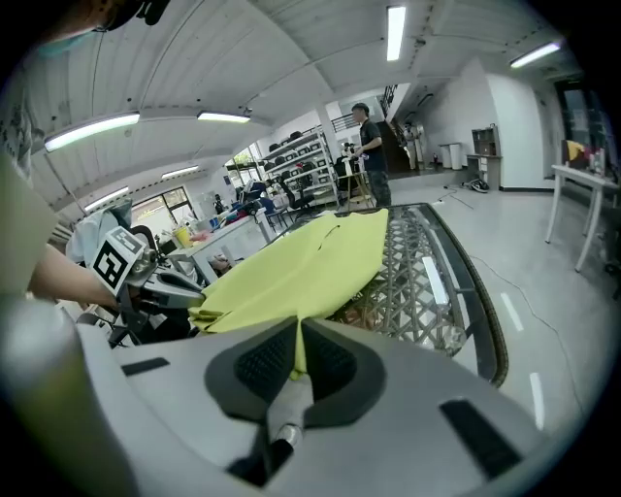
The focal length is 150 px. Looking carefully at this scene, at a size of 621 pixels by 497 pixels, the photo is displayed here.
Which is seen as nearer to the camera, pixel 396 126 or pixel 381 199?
pixel 381 199

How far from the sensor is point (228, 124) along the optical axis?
2589 mm

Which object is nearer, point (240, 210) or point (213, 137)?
point (240, 210)

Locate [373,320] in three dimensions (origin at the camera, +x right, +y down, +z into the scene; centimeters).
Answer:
(11.1, 11.6, 20.5)

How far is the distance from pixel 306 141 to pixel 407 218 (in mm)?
3726

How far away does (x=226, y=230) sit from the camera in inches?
29.25

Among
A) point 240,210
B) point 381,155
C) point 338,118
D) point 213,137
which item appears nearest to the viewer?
point 240,210

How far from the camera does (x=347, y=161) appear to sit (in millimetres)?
2220

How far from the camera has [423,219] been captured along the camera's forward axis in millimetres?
379

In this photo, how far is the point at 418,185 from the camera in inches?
111.86

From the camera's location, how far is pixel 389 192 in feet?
5.379

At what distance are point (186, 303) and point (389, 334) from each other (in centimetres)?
32.0

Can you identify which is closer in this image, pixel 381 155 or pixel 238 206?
pixel 238 206

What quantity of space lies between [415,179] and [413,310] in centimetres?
405.0

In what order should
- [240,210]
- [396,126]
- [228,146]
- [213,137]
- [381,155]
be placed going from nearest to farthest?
[240,210] < [381,155] < [213,137] < [228,146] < [396,126]

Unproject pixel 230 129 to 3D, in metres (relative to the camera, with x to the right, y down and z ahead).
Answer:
(-1.813, -2.959, 2.836)

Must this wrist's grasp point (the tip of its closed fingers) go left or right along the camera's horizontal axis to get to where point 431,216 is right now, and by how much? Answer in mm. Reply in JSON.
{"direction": "right", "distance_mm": 416}

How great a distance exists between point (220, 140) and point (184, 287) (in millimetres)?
4711

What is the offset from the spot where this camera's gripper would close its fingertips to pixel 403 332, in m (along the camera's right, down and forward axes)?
(0.150, 0.068, 0.061)

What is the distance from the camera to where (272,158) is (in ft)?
12.703

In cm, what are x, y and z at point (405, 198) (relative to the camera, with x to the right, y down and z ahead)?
(203.6, -98.8, 249.3)

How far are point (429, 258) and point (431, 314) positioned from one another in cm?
14.0

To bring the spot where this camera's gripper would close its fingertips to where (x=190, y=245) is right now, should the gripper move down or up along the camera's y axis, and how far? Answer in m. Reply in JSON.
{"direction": "up", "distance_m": 0.068}

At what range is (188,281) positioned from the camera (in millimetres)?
243

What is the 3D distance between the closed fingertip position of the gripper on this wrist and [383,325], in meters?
0.167

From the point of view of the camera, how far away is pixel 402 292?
224 millimetres

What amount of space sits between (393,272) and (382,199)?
1761mm
